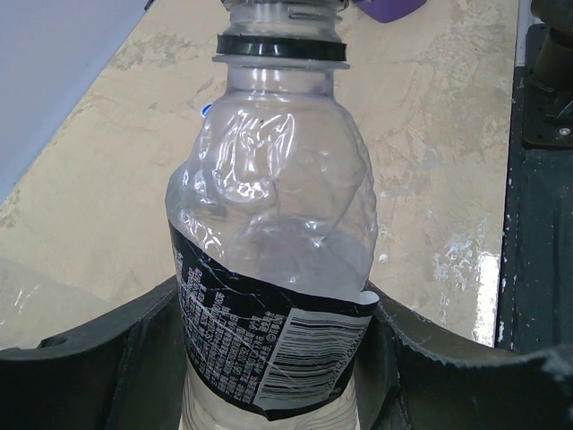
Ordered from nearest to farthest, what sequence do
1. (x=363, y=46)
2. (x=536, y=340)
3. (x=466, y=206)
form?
(x=536, y=340), (x=466, y=206), (x=363, y=46)

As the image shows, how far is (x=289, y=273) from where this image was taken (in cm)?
7.5

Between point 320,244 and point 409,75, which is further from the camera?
point 409,75

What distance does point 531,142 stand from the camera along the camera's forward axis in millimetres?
371

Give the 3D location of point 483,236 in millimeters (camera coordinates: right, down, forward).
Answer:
(191, 18, 345)

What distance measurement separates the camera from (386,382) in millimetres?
86

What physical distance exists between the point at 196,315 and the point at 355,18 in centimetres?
60.5

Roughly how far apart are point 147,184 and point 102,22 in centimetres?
44.1

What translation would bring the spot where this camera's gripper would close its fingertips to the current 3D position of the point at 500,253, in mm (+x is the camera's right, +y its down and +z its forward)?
(209, 10, 186)

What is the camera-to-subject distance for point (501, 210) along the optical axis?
35.3 cm

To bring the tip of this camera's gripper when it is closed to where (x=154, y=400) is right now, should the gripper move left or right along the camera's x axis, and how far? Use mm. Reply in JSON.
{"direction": "left", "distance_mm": 30}

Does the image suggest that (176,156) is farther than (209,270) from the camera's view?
Yes

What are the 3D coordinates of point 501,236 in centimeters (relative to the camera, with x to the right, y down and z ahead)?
(20.7, 1.8, 34.1)

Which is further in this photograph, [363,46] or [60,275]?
[363,46]

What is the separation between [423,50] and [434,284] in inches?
13.48

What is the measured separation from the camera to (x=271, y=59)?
0.074m

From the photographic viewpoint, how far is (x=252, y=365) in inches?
3.28

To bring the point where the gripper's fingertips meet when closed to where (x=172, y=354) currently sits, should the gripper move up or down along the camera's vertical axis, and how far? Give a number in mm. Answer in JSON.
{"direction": "down", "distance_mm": 18}

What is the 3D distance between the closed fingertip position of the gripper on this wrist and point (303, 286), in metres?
0.073

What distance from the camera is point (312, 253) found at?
0.077 m

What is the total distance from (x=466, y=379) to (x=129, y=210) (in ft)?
1.630

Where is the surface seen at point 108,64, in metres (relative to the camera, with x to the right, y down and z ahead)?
(-0.361, -0.303, 0.680)

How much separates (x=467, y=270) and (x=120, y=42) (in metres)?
0.771

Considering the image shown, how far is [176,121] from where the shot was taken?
1.782ft

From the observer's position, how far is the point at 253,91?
0.077 meters

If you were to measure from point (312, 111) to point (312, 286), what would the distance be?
0.127 ft

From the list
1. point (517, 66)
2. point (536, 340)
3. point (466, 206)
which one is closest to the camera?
point (536, 340)
